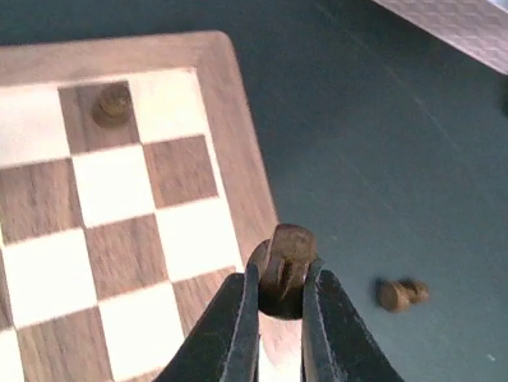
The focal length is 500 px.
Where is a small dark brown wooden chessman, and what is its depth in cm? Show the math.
Location: (395, 294)
Opposite edges: (378, 296), (428, 296)
Size in pixels = 428 - 378 = 50 px
Physical size ≈ 2.9 cm
Distance from the camera = focal length × physical size / size in pixels = 500 × 2.9 / 50 = 29.0 cm
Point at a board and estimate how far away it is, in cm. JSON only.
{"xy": [116, 229], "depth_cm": 20.9}
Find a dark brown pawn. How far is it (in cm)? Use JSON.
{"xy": [114, 105], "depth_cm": 19.7}
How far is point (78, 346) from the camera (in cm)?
19.1
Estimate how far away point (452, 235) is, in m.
0.31
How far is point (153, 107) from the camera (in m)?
0.23
